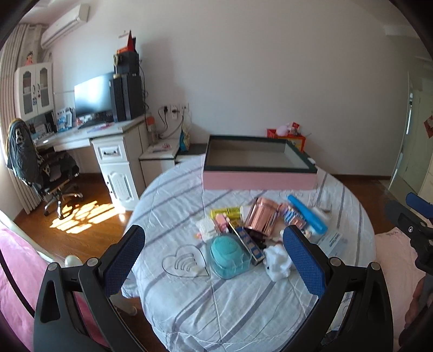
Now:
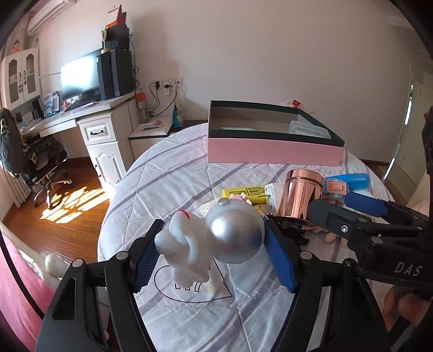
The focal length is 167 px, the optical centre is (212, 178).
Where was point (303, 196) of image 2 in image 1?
[261, 216]
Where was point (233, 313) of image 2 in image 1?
[208, 285]
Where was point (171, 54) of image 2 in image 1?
[178, 81]
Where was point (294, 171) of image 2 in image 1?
[258, 199]
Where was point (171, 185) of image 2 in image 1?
[176, 206]
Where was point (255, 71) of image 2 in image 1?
[256, 96]
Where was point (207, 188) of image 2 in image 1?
[201, 208]
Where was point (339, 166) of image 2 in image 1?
[314, 190]
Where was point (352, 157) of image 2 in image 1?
[331, 180]
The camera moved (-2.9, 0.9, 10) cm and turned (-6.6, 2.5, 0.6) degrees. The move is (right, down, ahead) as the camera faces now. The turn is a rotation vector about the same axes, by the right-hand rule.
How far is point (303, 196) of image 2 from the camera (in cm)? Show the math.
Same point in image 1: (261, 216)
Lens distortion: too large to triangulate
Depth ≈ 14.6 cm
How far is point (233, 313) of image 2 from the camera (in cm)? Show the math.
Same point in image 1: (208, 285)
Lens distortion: too large to triangulate
Depth ≈ 10.4 cm
